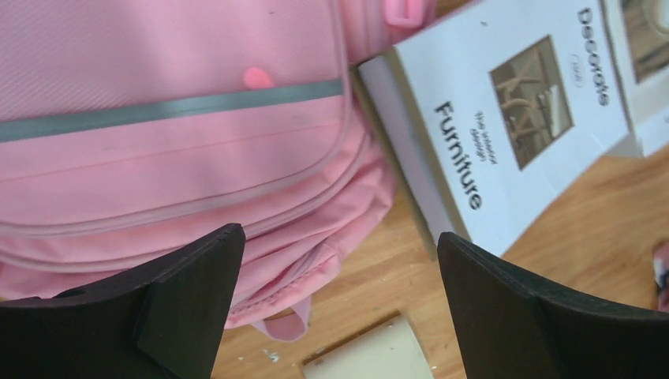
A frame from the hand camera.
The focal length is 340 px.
1. L/R offset to the backpack at 158,158 from the tips?
a. right by 10 centimeters
b. left by 10 centimeters
b.
2. In the direction the gripper is pointing, how far off is the backpack at 158,158?
a. 5 centimeters
b. 9 centimeters
c. 16 centimeters
a.
3. What lateral offset separates the furniture book at 505,135 from the gripper's fingertips?
a. left by 11 centimeters
b. right by 11 centimeters
b.
4. What's the approach-axis offset to the furniture book at 505,135 from the fingertips?
a. 10 centimeters
b. 5 centimeters
a.
